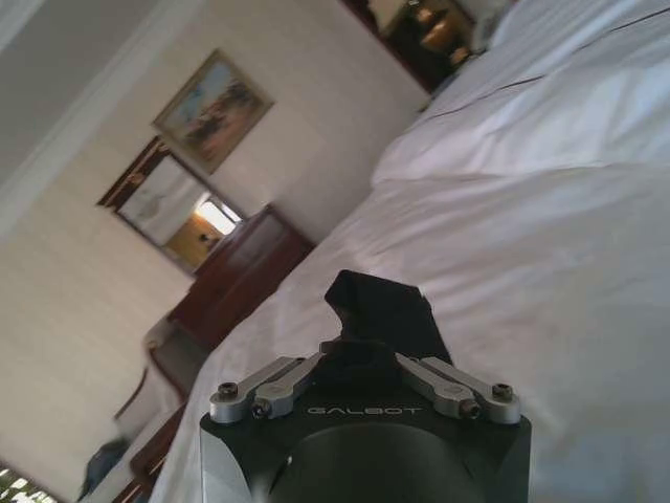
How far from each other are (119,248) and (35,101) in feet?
4.01

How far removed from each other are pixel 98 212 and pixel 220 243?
102.6 cm

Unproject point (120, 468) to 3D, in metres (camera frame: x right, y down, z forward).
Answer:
(-1.560, 1.600, 3.028)

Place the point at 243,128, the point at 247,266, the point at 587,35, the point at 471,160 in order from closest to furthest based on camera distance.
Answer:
the point at 587,35, the point at 471,160, the point at 247,266, the point at 243,128

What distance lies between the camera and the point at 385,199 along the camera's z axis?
120.5cm

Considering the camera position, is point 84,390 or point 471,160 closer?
point 471,160

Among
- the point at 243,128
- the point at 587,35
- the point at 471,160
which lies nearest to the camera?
the point at 587,35

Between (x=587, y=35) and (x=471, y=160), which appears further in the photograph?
(x=471, y=160)

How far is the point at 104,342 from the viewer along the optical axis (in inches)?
139.24

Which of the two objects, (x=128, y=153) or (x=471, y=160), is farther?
(x=128, y=153)

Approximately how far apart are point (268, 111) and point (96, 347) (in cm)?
250.8

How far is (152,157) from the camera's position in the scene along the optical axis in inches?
130.36

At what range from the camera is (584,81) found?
0.44 metres

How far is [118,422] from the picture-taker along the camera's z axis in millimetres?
3555

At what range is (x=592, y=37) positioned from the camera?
0.54 meters

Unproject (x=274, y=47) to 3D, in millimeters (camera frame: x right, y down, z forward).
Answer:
(-451, -1685, 3322)

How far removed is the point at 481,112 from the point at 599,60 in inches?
12.29

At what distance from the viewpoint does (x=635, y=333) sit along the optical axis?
274 mm

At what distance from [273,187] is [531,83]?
297.8 cm

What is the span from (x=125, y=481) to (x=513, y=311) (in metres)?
3.45

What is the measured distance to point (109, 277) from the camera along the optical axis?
3462 millimetres

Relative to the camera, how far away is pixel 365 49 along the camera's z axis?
133.41 inches

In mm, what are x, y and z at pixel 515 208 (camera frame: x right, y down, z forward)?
(245, -61, 539)
